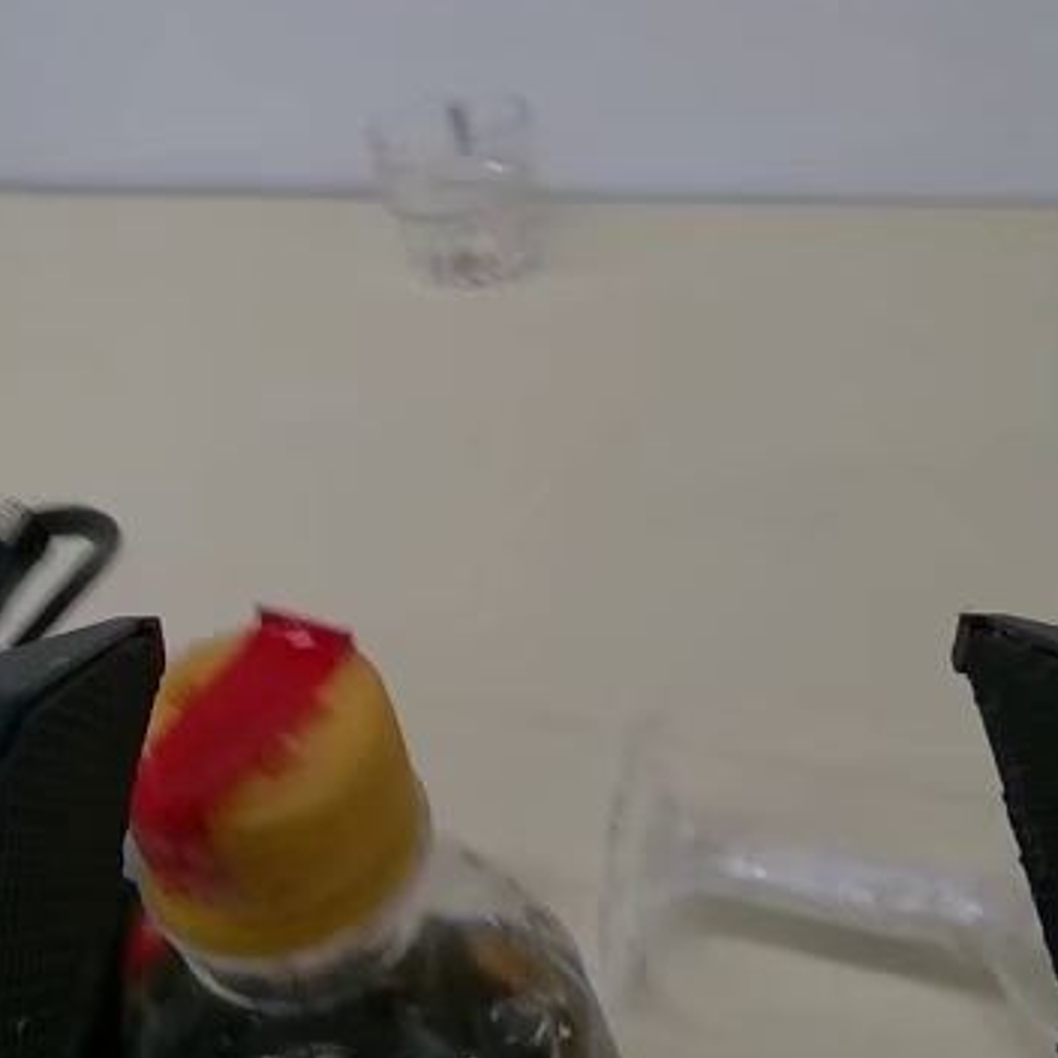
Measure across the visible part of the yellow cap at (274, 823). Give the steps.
True size ≈ 3.2 cm
Endpoints: (214, 640), (315, 945)
Size in the image = √((315 - 214)² + (945 - 640)²) = 321 px
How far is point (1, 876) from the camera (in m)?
0.069
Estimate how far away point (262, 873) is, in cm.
10.9
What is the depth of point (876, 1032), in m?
0.280
